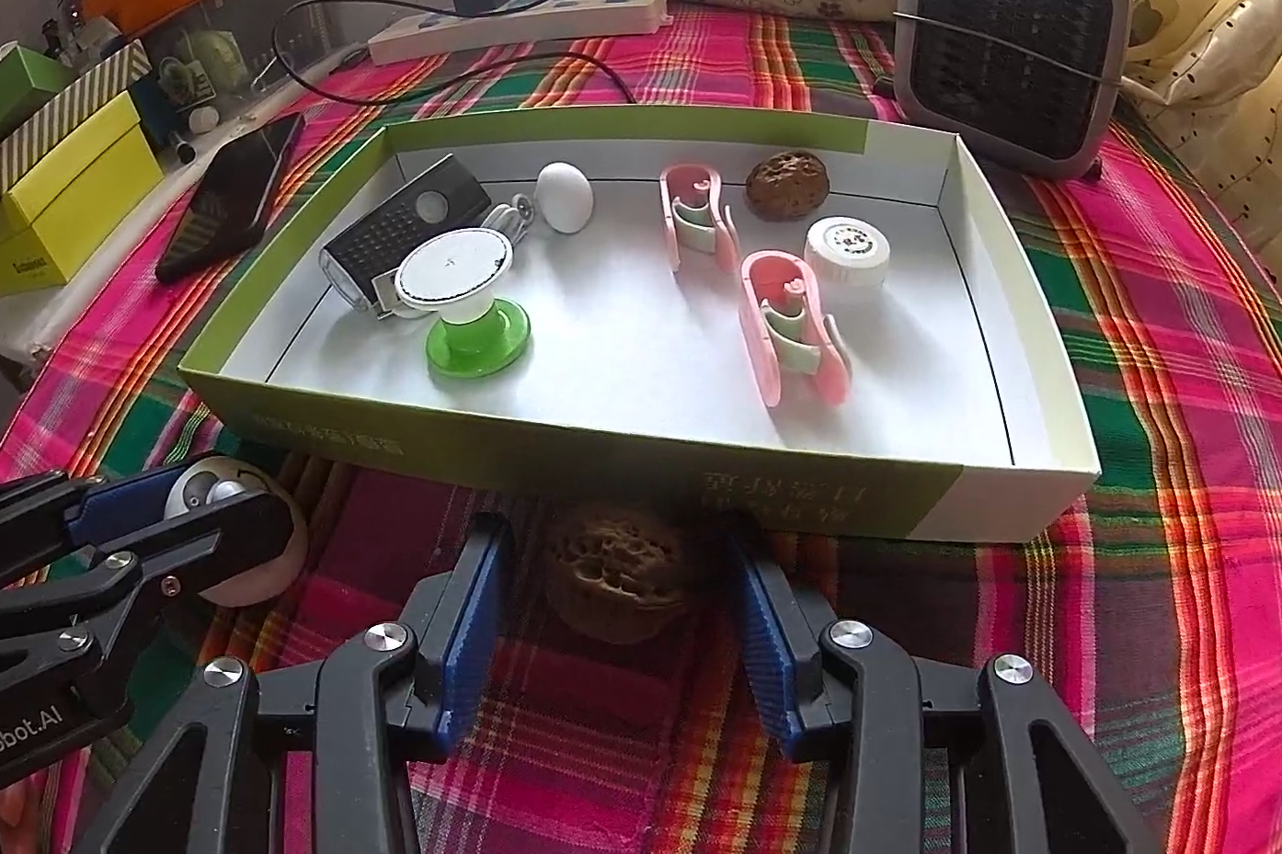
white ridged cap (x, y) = (844, 251)
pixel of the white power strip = (515, 22)
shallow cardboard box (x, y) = (1020, 497)
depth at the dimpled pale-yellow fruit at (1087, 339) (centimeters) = not in the image
